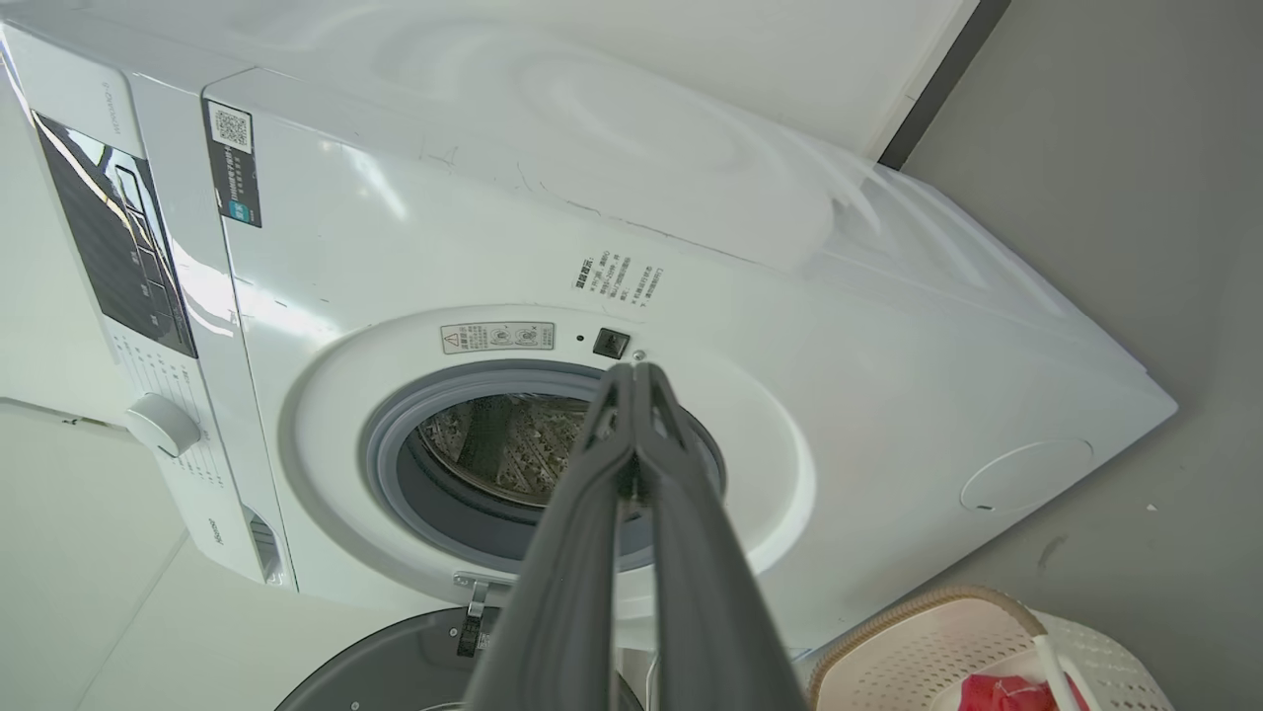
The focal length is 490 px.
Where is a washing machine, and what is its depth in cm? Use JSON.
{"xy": [414, 213], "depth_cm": 26.9}
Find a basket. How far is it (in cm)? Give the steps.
Pixel: (958, 633)
Endpoints: (831, 648), (1124, 648)
Apparent size = 1124 - 831 = 293 px
Physical size: about 24.1 cm
Distance from the camera = focal length * physical size / apparent size = 490 * 24.1 / 293 = 40.3 cm
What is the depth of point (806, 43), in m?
0.723
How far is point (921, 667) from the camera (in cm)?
49.5
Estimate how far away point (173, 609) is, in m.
1.061
